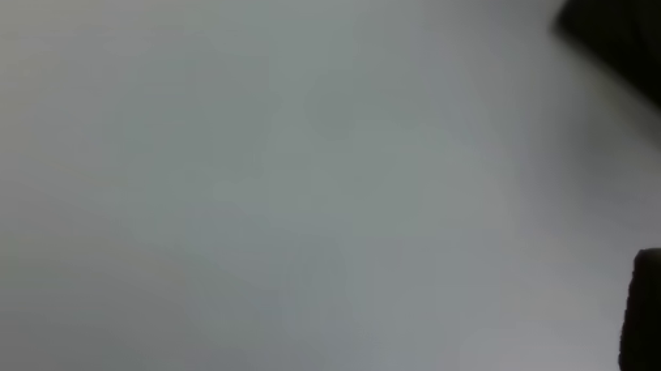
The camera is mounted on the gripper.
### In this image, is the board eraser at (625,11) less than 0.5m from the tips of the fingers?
yep

